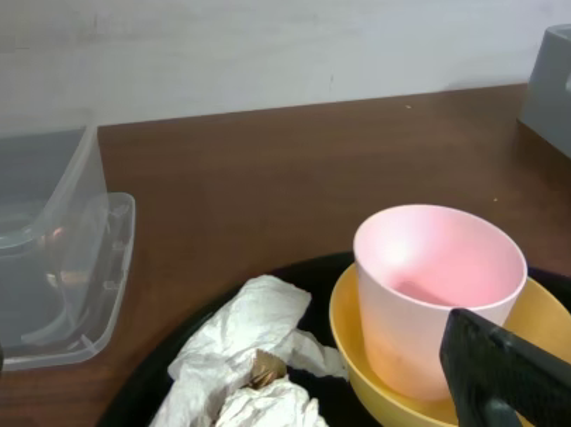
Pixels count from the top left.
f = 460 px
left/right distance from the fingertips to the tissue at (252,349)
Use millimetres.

16 mm right

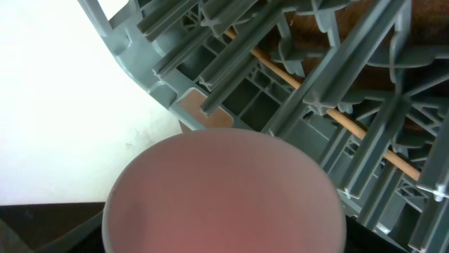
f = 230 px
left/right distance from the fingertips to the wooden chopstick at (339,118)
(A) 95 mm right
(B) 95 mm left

A

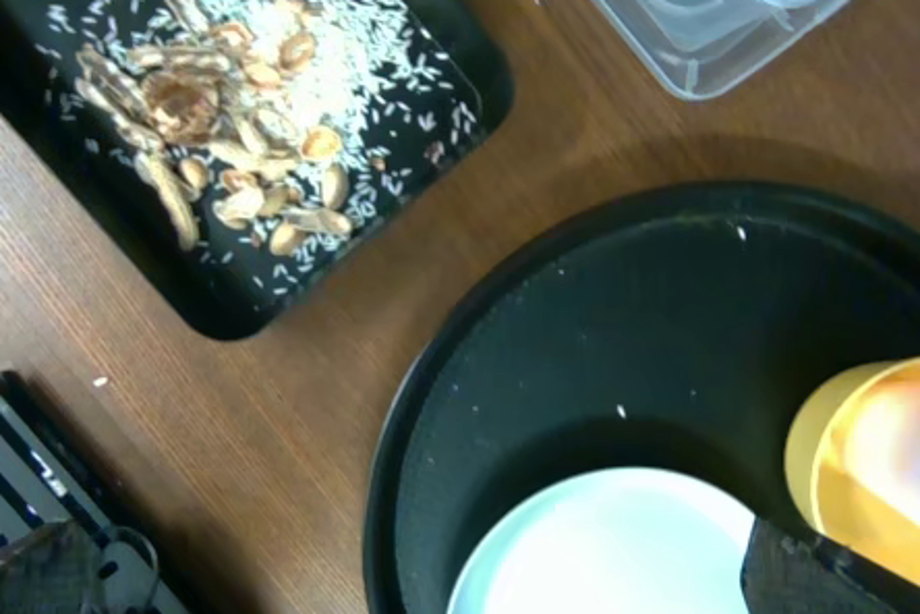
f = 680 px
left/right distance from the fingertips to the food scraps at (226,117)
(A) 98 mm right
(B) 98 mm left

B

